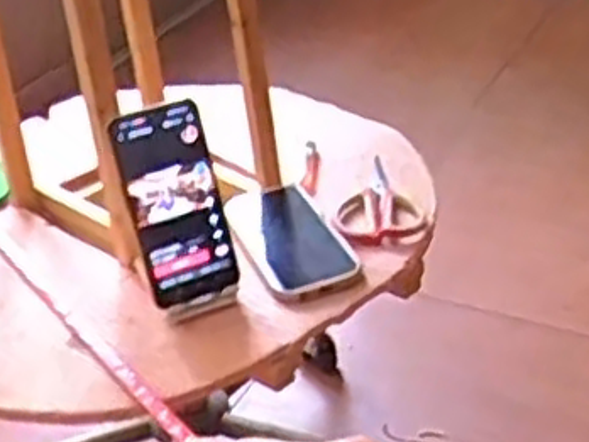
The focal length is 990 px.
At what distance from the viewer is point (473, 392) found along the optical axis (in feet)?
4.054

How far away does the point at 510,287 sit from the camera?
55.45 inches

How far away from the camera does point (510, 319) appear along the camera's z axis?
1374 millimetres

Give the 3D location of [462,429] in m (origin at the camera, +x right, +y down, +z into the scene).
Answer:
(0.207, 0.254, 1.211)

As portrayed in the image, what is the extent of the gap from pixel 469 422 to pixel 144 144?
0.623m

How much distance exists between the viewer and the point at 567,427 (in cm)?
119.0

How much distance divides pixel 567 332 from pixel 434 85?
754 mm

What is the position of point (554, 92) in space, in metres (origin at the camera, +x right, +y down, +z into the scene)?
(0.480, -0.237, 1.811)

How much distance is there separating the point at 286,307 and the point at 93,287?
18.3 centimetres

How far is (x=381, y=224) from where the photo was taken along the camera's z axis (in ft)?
2.997

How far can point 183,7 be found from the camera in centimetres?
139.6

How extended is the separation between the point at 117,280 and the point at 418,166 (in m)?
0.330

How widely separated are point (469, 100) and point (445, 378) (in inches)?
32.76

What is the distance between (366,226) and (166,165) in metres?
0.215

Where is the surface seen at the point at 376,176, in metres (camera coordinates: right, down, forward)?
(0.084, -0.045, 0.999)

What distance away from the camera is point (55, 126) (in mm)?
1171

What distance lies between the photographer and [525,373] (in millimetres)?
1273

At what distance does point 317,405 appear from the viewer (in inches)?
49.31
